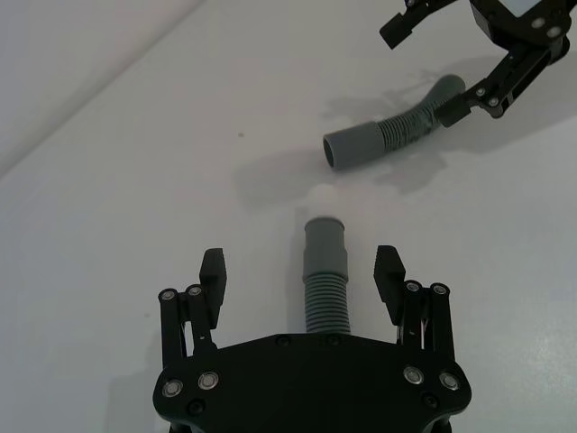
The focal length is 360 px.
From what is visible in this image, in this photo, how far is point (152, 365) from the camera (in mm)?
165

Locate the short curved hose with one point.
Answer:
[323, 301]

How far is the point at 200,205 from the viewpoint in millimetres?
221

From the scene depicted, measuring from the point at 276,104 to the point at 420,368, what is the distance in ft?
0.804

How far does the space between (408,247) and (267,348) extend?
0.458ft

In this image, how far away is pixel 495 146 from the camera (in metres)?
0.283

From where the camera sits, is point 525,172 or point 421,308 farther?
point 525,172

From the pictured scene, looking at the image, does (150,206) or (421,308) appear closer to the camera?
(421,308)

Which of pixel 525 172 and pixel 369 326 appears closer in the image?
pixel 369 326

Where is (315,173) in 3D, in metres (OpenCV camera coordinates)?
(0.019, -0.031, 0.246)

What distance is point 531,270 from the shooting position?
0.210 m

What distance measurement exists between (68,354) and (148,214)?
85 mm

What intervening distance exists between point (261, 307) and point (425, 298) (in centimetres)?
8.5

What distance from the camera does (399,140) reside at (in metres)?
0.245

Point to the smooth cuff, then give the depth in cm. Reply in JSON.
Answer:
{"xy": [325, 237], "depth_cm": 19.1}

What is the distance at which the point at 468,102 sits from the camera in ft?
0.646

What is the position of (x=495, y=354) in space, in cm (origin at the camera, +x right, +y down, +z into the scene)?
(10.5, 6.8, 17.7)

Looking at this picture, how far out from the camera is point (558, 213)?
0.240 metres

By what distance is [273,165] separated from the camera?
0.813ft
